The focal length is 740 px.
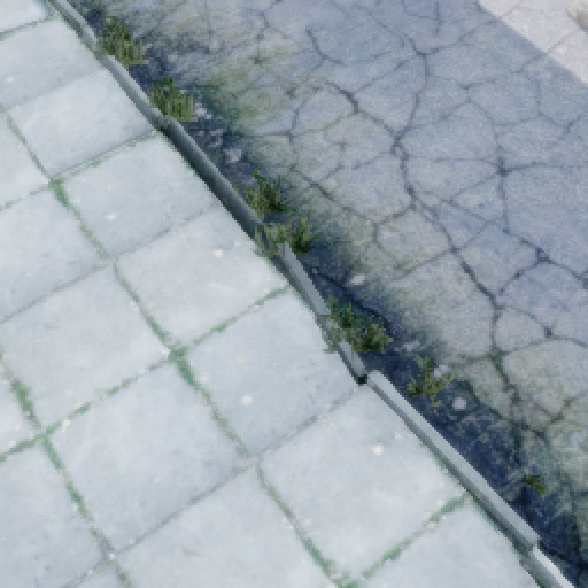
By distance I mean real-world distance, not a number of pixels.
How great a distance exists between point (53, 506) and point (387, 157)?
3699 millimetres

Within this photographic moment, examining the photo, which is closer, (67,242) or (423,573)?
(423,573)

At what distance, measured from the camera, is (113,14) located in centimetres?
745

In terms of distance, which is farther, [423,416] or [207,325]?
[207,325]

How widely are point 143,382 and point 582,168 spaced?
155 inches

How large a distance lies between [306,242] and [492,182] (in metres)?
1.69

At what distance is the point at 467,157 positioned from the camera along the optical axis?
618 centimetres

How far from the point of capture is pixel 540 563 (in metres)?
4.20

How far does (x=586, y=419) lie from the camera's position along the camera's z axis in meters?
4.83

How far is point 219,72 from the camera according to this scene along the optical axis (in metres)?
6.92

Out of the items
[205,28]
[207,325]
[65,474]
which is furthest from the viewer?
[205,28]

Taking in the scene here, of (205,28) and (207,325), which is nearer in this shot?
(207,325)

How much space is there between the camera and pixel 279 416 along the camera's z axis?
16.4ft

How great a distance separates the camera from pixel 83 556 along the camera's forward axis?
4.58 metres

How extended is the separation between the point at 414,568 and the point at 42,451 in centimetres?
252

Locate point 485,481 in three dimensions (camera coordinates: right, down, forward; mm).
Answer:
(1219, 1175, 4524)

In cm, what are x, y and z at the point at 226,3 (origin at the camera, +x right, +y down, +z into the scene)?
(-65, -292, 747)

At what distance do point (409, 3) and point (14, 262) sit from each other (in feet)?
14.8

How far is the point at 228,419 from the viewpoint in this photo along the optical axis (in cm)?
501

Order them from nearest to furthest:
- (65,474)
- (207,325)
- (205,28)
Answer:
(65,474), (207,325), (205,28)

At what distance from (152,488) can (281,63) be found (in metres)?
4.11

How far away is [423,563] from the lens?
14.4 feet

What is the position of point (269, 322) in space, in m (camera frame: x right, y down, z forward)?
(-0.15, 0.21, 5.41)
